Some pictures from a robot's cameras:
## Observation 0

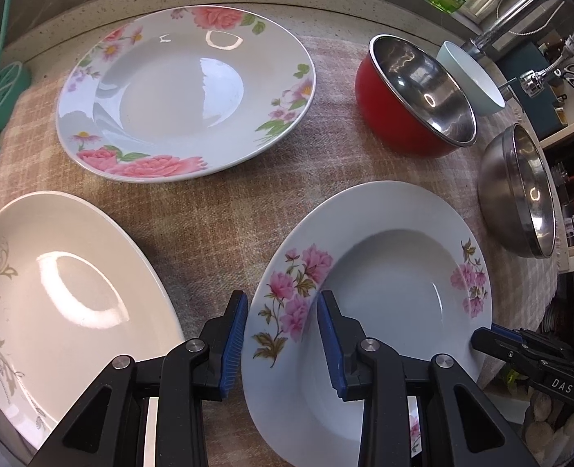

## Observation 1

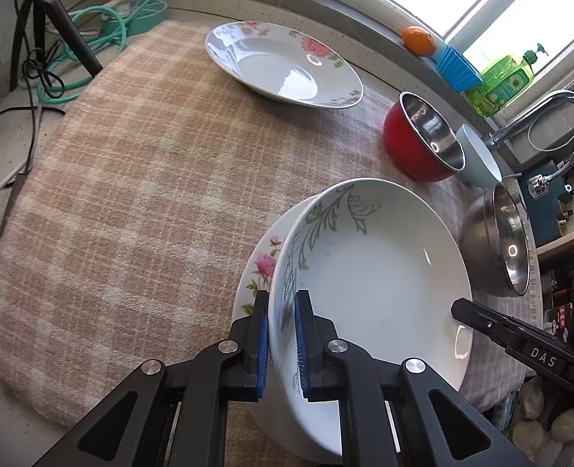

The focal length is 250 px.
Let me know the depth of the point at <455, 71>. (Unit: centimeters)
35.3 centimetres
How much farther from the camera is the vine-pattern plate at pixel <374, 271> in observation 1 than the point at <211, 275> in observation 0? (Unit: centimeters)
2.5 centimetres
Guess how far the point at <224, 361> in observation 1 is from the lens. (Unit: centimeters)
7.0 centimetres
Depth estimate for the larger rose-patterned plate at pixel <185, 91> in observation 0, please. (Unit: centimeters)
15.2 centimetres
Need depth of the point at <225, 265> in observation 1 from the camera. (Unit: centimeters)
15.9 centimetres
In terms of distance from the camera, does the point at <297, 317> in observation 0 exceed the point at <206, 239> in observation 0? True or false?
False
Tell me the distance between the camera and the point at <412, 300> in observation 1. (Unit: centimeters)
16.7 centimetres
